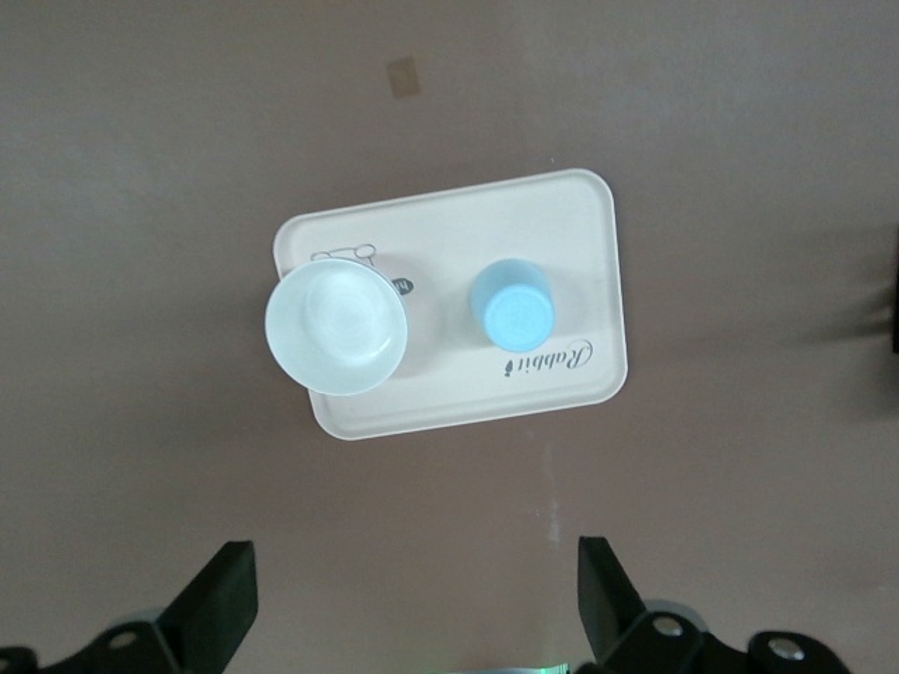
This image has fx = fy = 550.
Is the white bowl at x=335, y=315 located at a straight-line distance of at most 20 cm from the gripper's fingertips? no
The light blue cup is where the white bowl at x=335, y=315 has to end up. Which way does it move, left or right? right
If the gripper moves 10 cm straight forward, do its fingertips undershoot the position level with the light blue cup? yes
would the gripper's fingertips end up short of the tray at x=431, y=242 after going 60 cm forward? no
